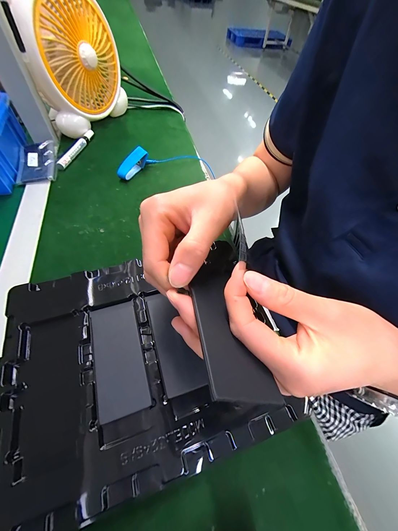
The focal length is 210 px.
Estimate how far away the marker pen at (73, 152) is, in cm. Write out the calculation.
Edge pixels: (93, 131), (58, 168)
True size across the line of sight ≈ 10.7 cm
Size in pixels = √((93 - 58)² + (168 - 131)²) = 51 px
Depth = focal length × true size / size in pixels = 210 × 10.7 / 51 = 44.1 cm
